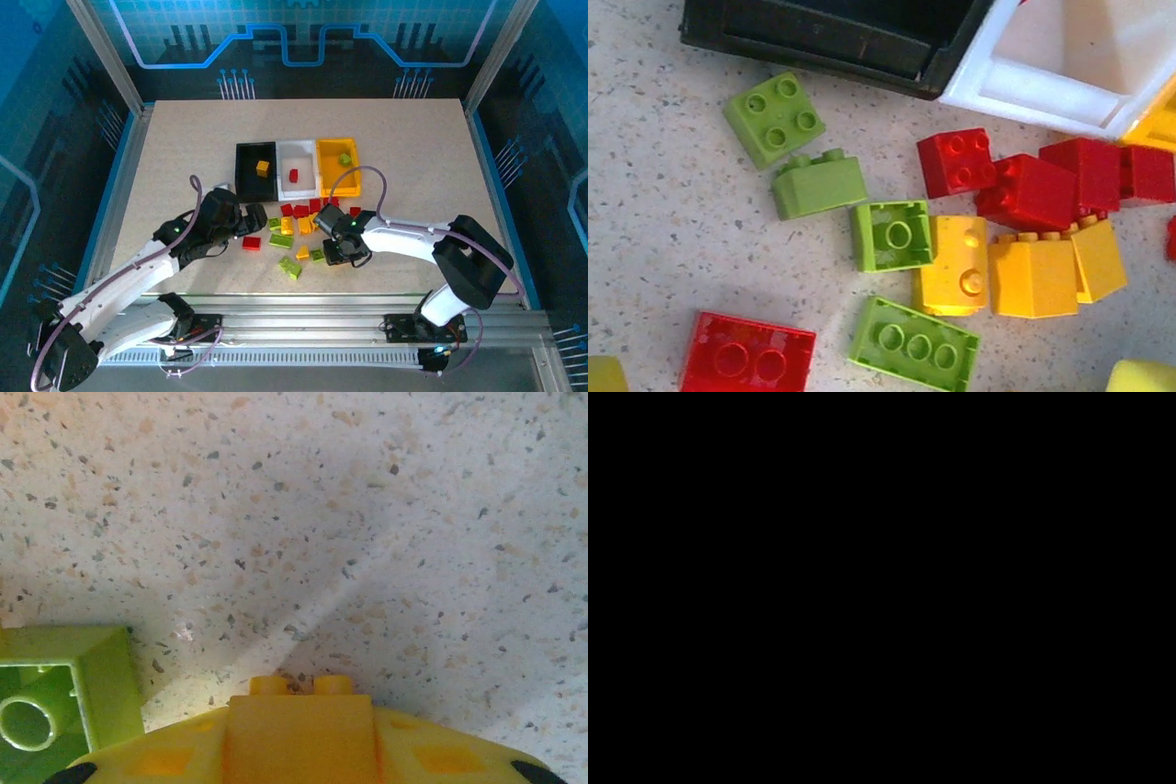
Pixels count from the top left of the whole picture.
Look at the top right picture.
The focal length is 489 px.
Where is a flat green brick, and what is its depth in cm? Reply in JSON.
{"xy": [915, 345], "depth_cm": 23.8}
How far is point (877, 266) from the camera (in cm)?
22.3
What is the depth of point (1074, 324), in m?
0.292
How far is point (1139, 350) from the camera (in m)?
0.313
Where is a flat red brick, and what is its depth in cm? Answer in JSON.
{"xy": [748, 360], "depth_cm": 19.3}
